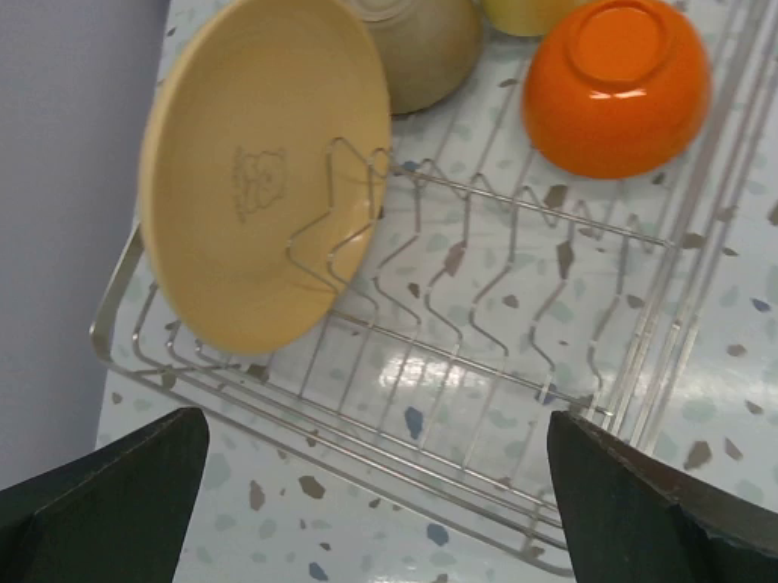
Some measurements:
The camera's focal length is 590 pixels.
**Question:** Estimate depth: the rack at [521, 290].
**Answer:** The rack at [521, 290] lies at roughly 396 mm from the camera.

**Question:** From the jaws, how far left or right is the orange bowl at [618, 79]?
**Answer:** Centering the tool tip on the orange bowl at [618, 79] calls for a sideways translation of 126 mm right.

**Question:** Depth reading at the orange bowl at [618, 79]?
**Answer:** Judging by eye, the orange bowl at [618, 79] is 323 mm from the camera.

**Question:** What is the lateral distance, with direction, from the gripper tips to the rack at [521, 290]?
**Answer:** The lateral offset of the rack at [521, 290] from the gripper fingertips is 86 mm right.

